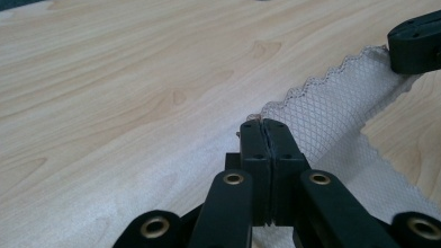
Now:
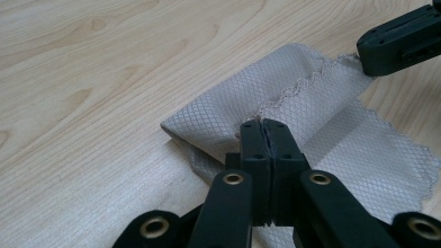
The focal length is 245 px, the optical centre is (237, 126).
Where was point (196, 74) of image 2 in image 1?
hidden
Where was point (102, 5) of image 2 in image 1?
[182, 74]
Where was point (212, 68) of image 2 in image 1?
hidden
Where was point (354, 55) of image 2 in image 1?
moved
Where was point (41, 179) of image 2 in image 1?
out of view
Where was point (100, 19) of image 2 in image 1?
[181, 92]
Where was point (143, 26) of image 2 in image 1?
[220, 101]
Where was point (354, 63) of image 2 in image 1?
moved
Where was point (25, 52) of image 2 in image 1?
[116, 128]
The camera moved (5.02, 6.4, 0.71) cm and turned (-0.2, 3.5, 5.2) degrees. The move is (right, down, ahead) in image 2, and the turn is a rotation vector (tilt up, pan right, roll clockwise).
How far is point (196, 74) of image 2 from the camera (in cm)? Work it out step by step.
Same point in image 1: hidden, so can't triangulate
Depth by eye ≈ 18.6 cm
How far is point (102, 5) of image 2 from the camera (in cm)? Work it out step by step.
Same point in image 1: (182, 74)
Lens distortion: small
Corrected for the turn = (182, 74) rotated by (0.2, -3.5, -5.2) degrees = (161, 78)
Shift in y = 78 - 5 = 73 px
Pixels from centre = 78 - 126 = -48 px
Depth = (focal length * move down - pixels from centre * move ahead) / shift = (245 * 6.4 - (-48) * 0.71) / 73 = (1568 - (-34.08)) / 73 = 1602.08 / 73 = 21.9 cm
